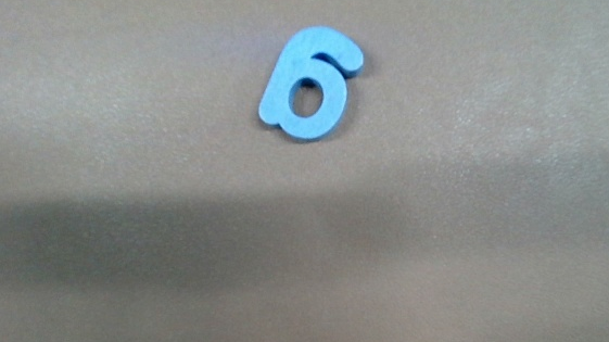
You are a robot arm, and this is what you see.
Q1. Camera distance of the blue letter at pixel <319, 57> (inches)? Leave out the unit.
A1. 4.9

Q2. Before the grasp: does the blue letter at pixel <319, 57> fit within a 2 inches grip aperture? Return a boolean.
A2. True

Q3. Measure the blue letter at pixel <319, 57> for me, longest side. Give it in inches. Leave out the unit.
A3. 1.3

